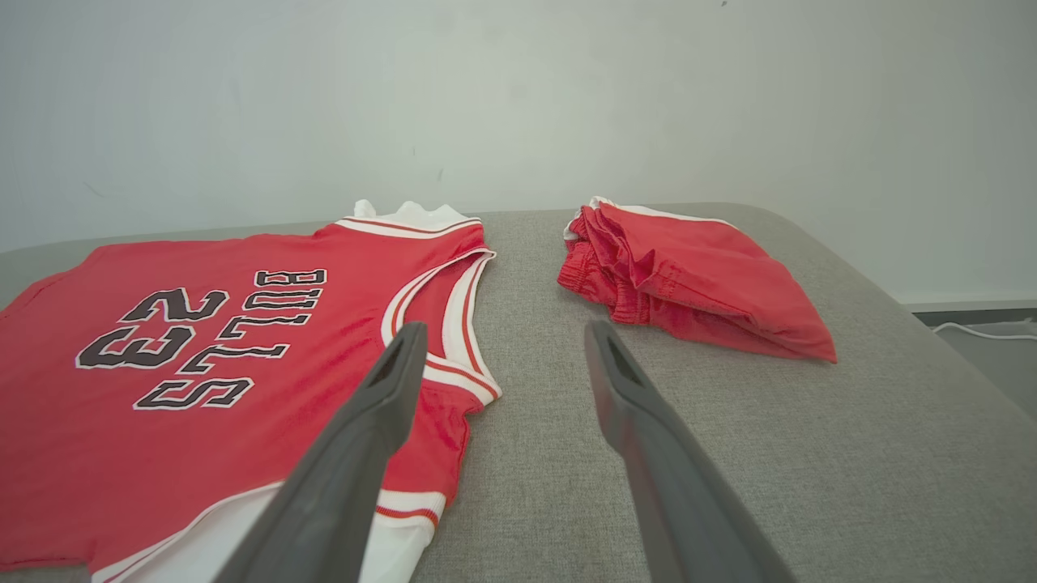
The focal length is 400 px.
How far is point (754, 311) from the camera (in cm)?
22.6
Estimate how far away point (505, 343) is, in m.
0.26
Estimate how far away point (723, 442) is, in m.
0.21
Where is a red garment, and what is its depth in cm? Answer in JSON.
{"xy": [678, 272], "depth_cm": 22.7}
